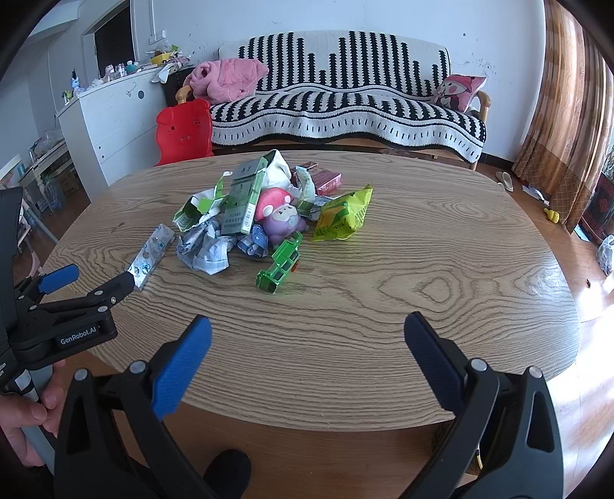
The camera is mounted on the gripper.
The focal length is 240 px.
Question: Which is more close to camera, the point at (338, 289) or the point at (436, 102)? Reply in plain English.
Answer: Between the point at (338, 289) and the point at (436, 102), the lens is nearest to the point at (338, 289).

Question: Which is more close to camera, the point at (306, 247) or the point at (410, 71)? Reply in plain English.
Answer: Between the point at (306, 247) and the point at (410, 71), the lens is nearest to the point at (306, 247).

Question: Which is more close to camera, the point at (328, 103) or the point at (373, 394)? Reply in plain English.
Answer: Between the point at (328, 103) and the point at (373, 394), the lens is nearest to the point at (373, 394).

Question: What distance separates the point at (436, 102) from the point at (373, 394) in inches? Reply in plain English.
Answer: A string stretched from the point at (436, 102) to the point at (373, 394) would measure 55.2 inches.

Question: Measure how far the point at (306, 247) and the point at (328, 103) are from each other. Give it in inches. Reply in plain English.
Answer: The direct distance between the point at (306, 247) and the point at (328, 103) works out to 35.7 inches.

